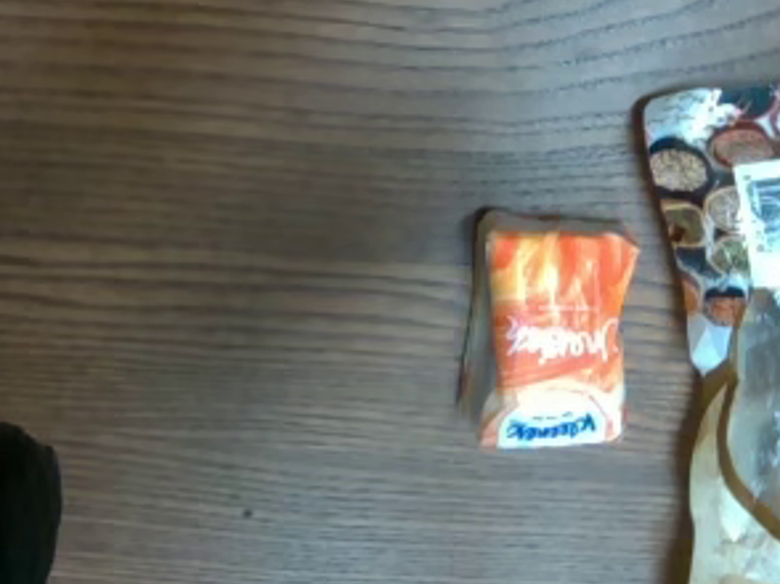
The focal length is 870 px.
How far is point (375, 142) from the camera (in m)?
0.29
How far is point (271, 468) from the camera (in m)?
0.31
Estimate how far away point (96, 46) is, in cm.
28.4
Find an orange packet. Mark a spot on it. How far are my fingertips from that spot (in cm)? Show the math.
Where the fingertips would meet: pixel (448, 474), depth: about 9.5 cm
Orange packet: pixel (555, 264), depth: about 27.4 cm
Ahead = object depth - fingertip depth = 27.4 - 9.5 = 17.9 cm
Right of the fingertips: about 3.2 cm
Down from the fingertips: about -0.4 cm
Total distance = sqrt(ahead^2 + right^2 + down^2) = sqrt(17.9^2 + 3.2^2 + (-0.4)^2) = 18.2 cm
